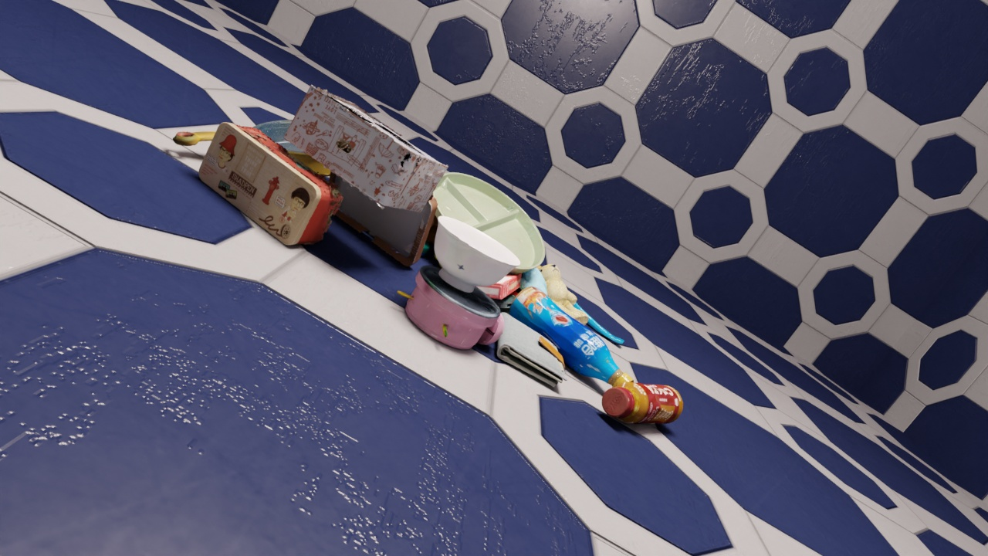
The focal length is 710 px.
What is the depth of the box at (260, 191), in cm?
89.5
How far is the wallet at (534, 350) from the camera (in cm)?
98.7
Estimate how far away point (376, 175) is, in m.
0.91
